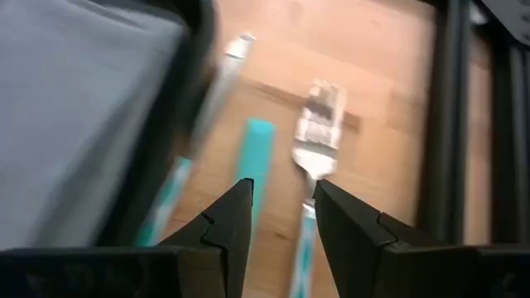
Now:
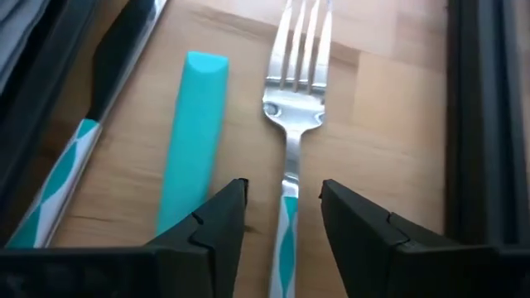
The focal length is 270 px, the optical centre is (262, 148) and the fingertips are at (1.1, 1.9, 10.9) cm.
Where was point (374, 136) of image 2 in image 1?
[369, 180]
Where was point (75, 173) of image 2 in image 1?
[174, 193]
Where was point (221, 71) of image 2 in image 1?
[269, 132]
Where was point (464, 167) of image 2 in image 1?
[428, 206]
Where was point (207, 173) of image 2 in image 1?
[256, 201]
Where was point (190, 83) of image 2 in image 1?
[248, 139]
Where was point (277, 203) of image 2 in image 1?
[298, 220]
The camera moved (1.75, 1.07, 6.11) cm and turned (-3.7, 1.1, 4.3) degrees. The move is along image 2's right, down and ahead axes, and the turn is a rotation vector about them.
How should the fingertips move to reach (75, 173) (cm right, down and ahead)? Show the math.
In image 1: (174, 193)
Lens distortion: small
With the camera's turn undone = (174, 193) rotated by (3.7, -1.1, -4.3) degrees = (172, 182)
Shift in x = 172 − 75 = 97 px
Pixels from centre = 172 − 262 = -90 px
Depth = (focal length × move right − pixels from centre × move ahead) ÷ shift = (270 × 1.75 − (-90) × 6.11) ÷ 97 = (472.5 − (-549.9)) ÷ 97 = 1022.4 ÷ 97 = 10.5 cm
Right of the camera = (x − centre x) × depth ÷ focal length = (75 − 262) × 10.5 ÷ 270 = -7.3 cm
Down from the camera = (y − centre y) × depth ÷ focal length = (173 − 148) × 10.5 ÷ 270 = 1.0 cm
From the fingertips = (right, down, depth) − fingertips = (-7.3, 1.0, 10.5) − (1.1, 1.9, 10.9) = (-8.4, -0.9, -0.4) cm
Would the fingertips close on that exact spot? no
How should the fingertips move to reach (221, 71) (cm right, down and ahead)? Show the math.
In image 1: (269, 132)
Lens distortion: small
With the camera's turn undone = (269, 132) rotated by (3.7, -1.1, -4.3) degrees = (262, 114)
Shift in y = 114 − 71 = 43 px
Pixels from centre = 114 − 148 = -34 px
Depth = (focal length × move down − pixels from centre × move ahead) ÷ shift = (270 × 1.07 − (-34) × 6.11) ÷ 43 = (288.9 − (-207.74)) ÷ 43 = 496.64 ÷ 43 = 11.5 cm
Right of the camera = (x − centre x) × depth ÷ focal length = (221 − 262) × 11.5 ÷ 270 = -1.7 cm
Down from the camera = (y − centre y) × depth ÷ focal length = (71 − 148) × 11.5 ÷ 270 = -3.3 cm
From the fingertips = (right, down, depth) − fingertips = (-1.7, -3.3, 11.5) − (1.1, 1.9, 10.9) = (-2.8, -5.2, 0.6) cm
Would the fingertips close on that exact spot? no
